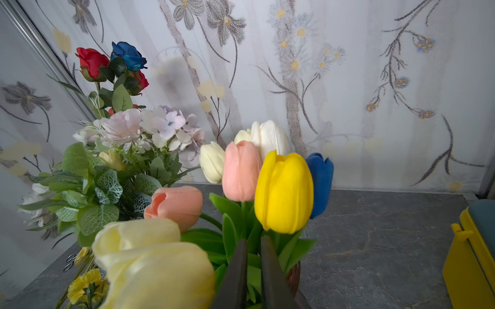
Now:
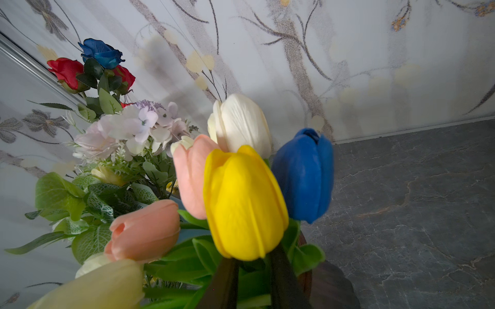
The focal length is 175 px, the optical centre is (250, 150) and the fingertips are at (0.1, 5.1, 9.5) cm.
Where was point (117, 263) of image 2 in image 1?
[164, 219]
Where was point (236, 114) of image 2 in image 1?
[271, 133]
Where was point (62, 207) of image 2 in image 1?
[83, 176]
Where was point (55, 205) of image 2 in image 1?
[79, 171]
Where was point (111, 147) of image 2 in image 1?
[130, 137]
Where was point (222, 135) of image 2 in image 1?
[258, 145]
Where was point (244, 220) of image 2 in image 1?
[292, 199]
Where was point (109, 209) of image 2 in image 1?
[118, 190]
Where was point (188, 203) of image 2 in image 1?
[229, 185]
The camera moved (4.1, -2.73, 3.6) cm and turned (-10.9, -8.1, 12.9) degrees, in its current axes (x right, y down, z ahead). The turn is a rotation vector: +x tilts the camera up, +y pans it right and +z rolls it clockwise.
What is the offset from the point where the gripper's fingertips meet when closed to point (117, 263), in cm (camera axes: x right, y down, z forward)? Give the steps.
Match in image 1: (164, 219)
Lens distortion: small
Without the rotation = (164, 219) rotated by (10.9, 8.1, -12.9) degrees = (209, 193)
Disparity in x = 209 - 117 = 92 px
Pixels from centre = 209 - 250 = -41 px
Depth = (focal length × move right - pixels from centre × move ahead) / disparity = (175 × 4.1 - (-41) × 3.6) / 92 = (717.5 - (-147.6)) / 92 = 865.1 / 92 = 9.4 cm
Right of the camera ≈ -7.2 cm
Down from the camera ≈ 5.7 cm
From the fingertips = (right, down, depth) - fingertips = (-7.2, 5.7, 9.4) - (0.1, 5.1, 9.5) = (-7.3, 0.6, -0.1) cm
If I closed now, would that point be between the fingertips? no
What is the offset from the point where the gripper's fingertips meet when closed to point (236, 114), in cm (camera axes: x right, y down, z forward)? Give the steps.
Match in image 1: (271, 133)
Lens distortion: small
Without the rotation = (271, 133) rotated by (10.9, 8.1, -12.9) degrees = (289, 90)
Disparity in x = 289 - 236 = 53 px
Pixels from centre = 289 - 250 = 39 px
Depth = (focal length × move right - pixels from centre × move ahead) / disparity = (175 × 4.1 - 39 × 3.6) / 53 = (717.5 - 140.4) / 53 = 577.1 / 53 = 10.9 cm
Right of the camera = (x - centre x) × depth / focal length = (236 - 250) × 10.9 / 175 = -0.9 cm
Down from the camera = (y - centre y) × depth / focal length = (114 - 150) × 10.9 / 175 = -2.2 cm
From the fingertips = (right, down, depth) - fingertips = (-0.9, -2.2, 10.9) - (0.1, 5.1, 9.5) = (-1.0, -7.3, 1.4) cm
If I closed now, would that point be between the fingertips? no
